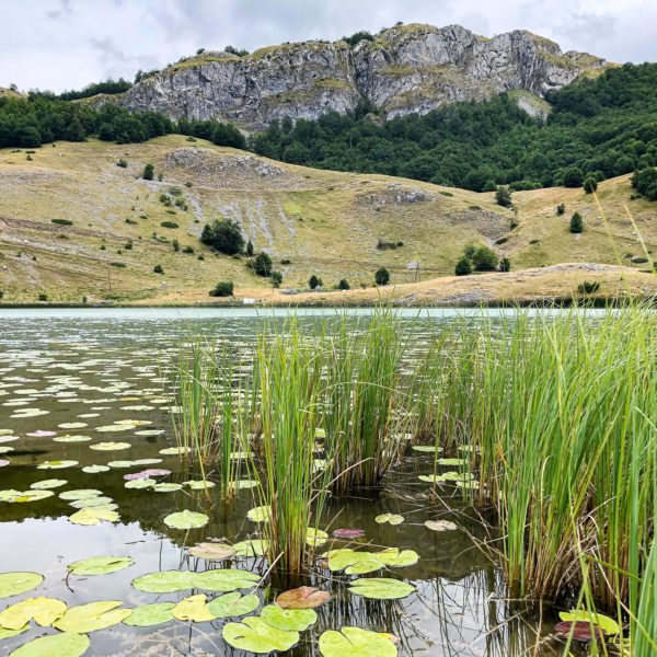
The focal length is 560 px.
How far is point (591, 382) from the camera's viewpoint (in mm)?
2504

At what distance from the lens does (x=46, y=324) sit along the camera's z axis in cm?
2261

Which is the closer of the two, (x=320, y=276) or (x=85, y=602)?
(x=85, y=602)

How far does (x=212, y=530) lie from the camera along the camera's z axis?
324 cm

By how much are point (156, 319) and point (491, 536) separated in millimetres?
26779

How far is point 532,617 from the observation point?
94.7 inches

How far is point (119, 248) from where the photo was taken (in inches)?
2211

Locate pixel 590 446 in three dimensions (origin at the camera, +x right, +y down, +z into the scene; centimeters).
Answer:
(123, 55, 262)

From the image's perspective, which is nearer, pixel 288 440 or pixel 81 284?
pixel 288 440

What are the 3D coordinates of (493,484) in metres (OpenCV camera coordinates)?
(1.08, 1.03, 3.67)

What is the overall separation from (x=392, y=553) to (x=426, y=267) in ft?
201

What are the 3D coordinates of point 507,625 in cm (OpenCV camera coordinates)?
(75, 125, 234)

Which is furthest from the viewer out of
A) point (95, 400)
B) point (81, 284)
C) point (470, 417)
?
point (81, 284)

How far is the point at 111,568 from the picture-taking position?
270cm

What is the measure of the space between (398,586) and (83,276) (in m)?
50.2

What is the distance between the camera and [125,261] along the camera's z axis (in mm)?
53281

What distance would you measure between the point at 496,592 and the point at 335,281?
55321mm

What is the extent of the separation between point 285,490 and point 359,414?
1.36m

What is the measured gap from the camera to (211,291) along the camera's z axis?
1794 inches

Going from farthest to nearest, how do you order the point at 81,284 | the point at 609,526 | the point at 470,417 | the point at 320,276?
the point at 320,276 → the point at 81,284 → the point at 470,417 → the point at 609,526

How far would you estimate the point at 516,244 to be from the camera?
6450 cm

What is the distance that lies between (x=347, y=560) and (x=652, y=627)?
1696 mm

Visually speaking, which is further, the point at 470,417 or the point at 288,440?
the point at 470,417
